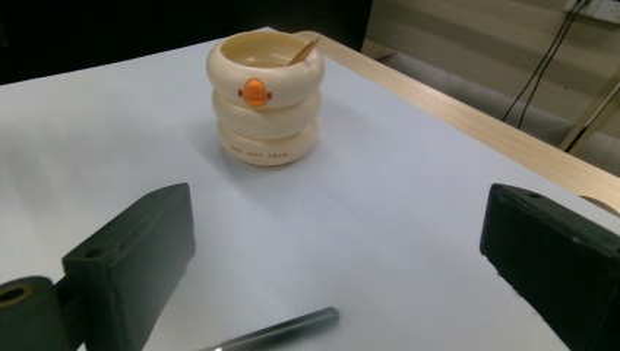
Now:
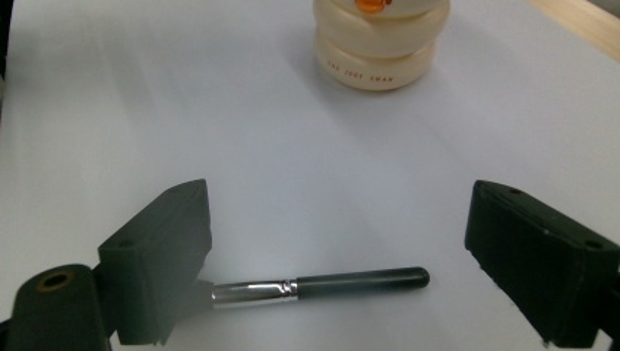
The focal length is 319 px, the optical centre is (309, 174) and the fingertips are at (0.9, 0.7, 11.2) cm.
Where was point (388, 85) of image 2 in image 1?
[284, 159]
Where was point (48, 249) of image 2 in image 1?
out of view
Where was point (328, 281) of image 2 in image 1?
[253, 337]
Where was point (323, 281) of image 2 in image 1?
[249, 338]
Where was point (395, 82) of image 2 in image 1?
[290, 156]
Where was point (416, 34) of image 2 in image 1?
[299, 117]
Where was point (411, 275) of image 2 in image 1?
[323, 315]
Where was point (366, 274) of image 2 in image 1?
[286, 323]
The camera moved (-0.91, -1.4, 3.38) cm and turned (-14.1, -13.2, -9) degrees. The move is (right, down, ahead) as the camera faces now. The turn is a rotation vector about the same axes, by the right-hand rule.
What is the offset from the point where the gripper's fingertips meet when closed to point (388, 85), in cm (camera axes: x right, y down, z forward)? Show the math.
In image 1: (284, 159)
Lens distortion: small
With the camera's turn undone = (284, 159) rotated by (14.1, 13.2, 9) degrees = (368, 79)
Disparity in x = 368 - 388 = -20 px
Pixels from centre = 368 - 309 = 59 px
Depth = (focal length * move right - pixels from centre * move ahead) / disparity = (319 * (-0.91) - 59 * 3.38) / (-20) = (-290.29 - 199.42) / (-20) = -489.71 / (-20) = 24.5 cm
Right of the camera = (x - centre x) * depth / focal length = (388 - 309) * 24.5 / 319 = 6.1 cm
Down from the camera = (y - centre y) * depth / focal length = (85 - 174) * 24.5 / 319 = -6.8 cm
From the fingertips = (right, down, depth) - fingertips = (6.1, -6.8, 24.5) - (0.9, 0.7, 11.2) = (5.2, -7.5, 13.3) cm
Between the fingers? no
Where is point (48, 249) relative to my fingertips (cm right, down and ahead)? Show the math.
In image 1: out of view, so can't triangulate
Depth by eye: about 19.8 cm
Right of the camera: about -16.4 cm
Down from the camera: about 4.7 cm
From the fingertips = (right, down, depth) - fingertips = (-16.4, 4.7, 19.8) - (0.9, 0.7, 11.2) = (-17.3, 4.0, 8.6) cm
Between the fingers? no
